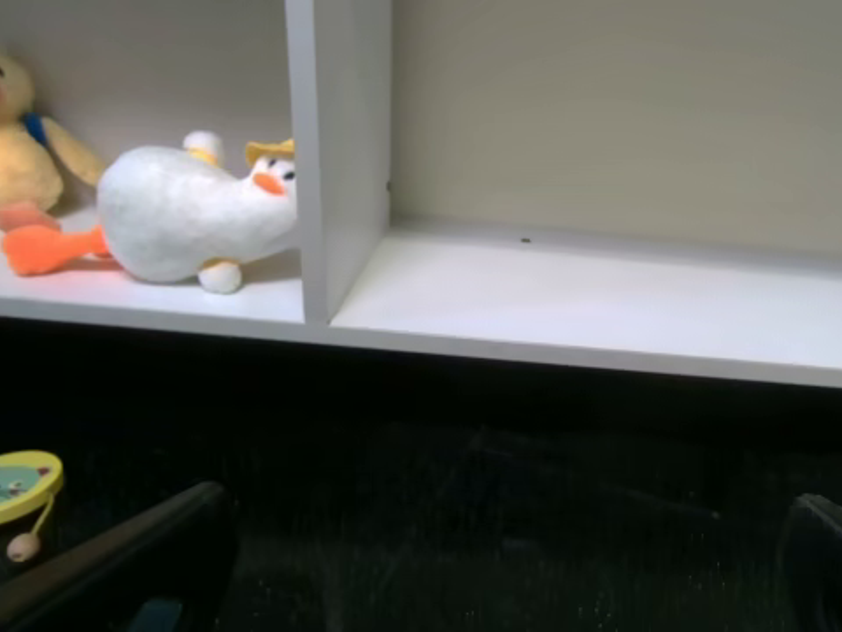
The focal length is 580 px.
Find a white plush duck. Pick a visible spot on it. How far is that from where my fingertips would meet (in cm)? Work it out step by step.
Where the fingertips would meet: pixel (511, 498), depth ≈ 9.9 cm
White plush duck: pixel (193, 222), depth ≈ 30.2 cm
Ahead = object depth - fingertip depth = 30.2 - 9.9 = 20.3 cm
Right of the fingertips ≈ -16.7 cm
Down from the fingertips ≈ -8.3 cm
Distance = sqrt(ahead^2 + right^2 + down^2) = sqrt(20.3^2 + (-16.7)^2 + (-8.3)^2) = 27.6 cm
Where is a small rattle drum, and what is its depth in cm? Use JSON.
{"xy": [7, 485], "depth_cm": 28.4}
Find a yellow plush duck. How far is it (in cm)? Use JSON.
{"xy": [7, 185], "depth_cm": 36.1}
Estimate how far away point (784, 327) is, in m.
0.361
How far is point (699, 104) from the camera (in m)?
0.439
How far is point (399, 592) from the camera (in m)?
0.270
